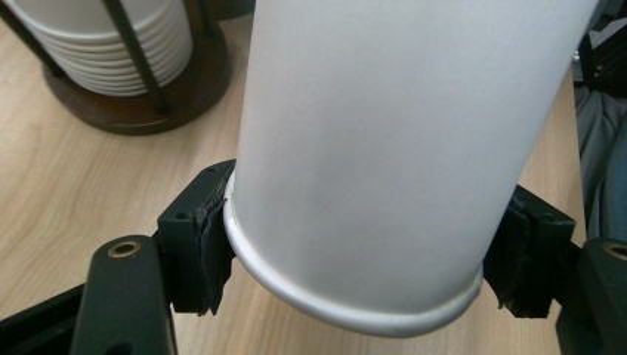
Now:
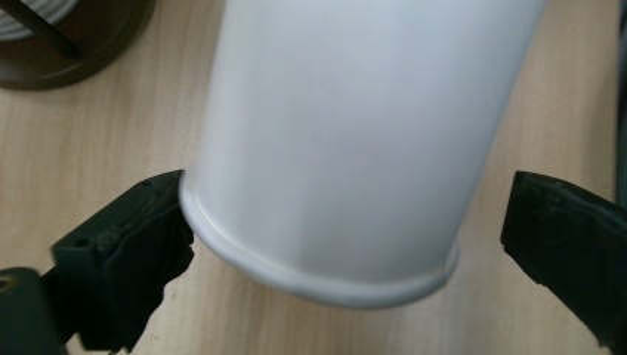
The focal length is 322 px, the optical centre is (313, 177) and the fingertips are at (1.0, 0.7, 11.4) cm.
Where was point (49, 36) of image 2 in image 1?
[156, 96]
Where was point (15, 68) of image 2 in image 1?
[117, 116]
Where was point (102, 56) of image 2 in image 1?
[183, 117]
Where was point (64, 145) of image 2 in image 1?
[135, 179]
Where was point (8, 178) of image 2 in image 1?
[83, 198]
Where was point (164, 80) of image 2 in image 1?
[226, 140]
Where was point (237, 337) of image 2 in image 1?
out of view
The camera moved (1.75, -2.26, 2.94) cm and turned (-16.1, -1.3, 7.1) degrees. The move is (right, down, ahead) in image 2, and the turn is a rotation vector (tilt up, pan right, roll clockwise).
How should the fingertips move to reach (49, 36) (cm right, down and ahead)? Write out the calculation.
In image 1: (156, 96)
Lens distortion: small
Without the rotation = (156, 96) rotated by (16.1, 1.3, -7.1) degrees = (133, 14)
Parallax in x = 133 - 49 = 84 px
Pixels from centre = 133 - 313 = -180 px
Depth = (focal length * move right - pixels from centre * move ahead) / parallax = (322 * 1.75 - (-180) * 2.94) / 84 = (563.5 - (-529.2)) / 84 = 1092.7 / 84 = 13.0 cm
Right of the camera ≈ -10.8 cm
Down from the camera ≈ -5.8 cm
Offset = (right, down, depth) - fingertips = (-10.8, -5.8, 13.0) - (1.0, 0.7, 11.4) = (-11.8, -6.5, 1.6) cm
Between the fingers? no
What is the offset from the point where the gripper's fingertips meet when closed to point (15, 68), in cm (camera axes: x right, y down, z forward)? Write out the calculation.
In image 1: (117, 116)
Lens distortion: small
Without the rotation = (117, 116) rotated by (16.1, 1.3, -7.1) degrees = (98, 44)
Parallax in x = 98 - 15 = 83 px
Pixels from centre = 98 - 313 = -215 px
Depth = (focal length * move right - pixels from centre * move ahead) / parallax = (322 * 1.75 - (-215) * 2.94) / 83 = (563.5 - (-632.1)) / 83 = 1195.6 / 83 = 14.4 cm
Right of the camera = (x - centre x) * depth / focal length = (15 - 313) * 14.4 / 322 = -13.3 cm
Down from the camera = (y - centre y) * depth / focal length = (68 - 177) * 14.4 / 322 = -4.9 cm
Offset = (right, down, depth) - fingertips = (-13.3, -4.9, 14.4) - (1.0, 0.7, 11.4) = (-14.3, -5.6, 3.0) cm
Between the fingers? no
